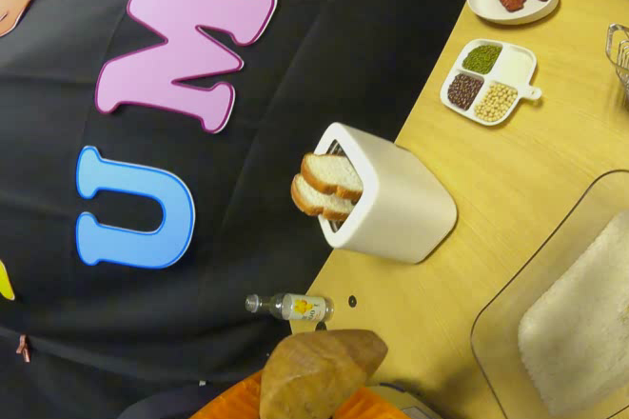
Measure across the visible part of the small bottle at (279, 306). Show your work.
True size ≈ 19.2 cm
Opposite edges: (245, 305), (333, 308)
Apparent size = √((333 − 245)² + (308 − 305)²) = 88 px
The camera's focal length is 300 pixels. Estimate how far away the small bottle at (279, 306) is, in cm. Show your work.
Depth = focal length × true size ÷ apparent size = 300 × 19.2 ÷ 88 = 65.5 cm
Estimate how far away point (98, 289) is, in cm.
73.9
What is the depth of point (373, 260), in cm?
57.6
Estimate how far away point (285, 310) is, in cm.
62.3
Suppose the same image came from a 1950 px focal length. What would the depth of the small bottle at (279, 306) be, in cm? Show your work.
Depth = focal length × true size ÷ apparent size = 1950 × 19.2 ÷ 88 = 425.5 cm
